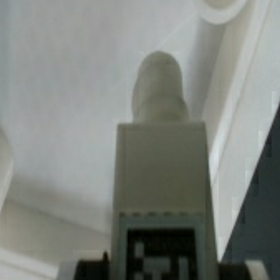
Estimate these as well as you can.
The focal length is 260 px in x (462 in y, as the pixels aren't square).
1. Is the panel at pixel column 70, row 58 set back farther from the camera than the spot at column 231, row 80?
Yep.
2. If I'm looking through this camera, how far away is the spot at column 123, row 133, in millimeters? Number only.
82
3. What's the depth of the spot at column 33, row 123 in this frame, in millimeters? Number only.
172
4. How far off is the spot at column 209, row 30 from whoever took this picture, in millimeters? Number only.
154
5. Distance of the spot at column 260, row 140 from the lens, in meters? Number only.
0.145
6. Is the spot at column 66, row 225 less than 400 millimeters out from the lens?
Yep.
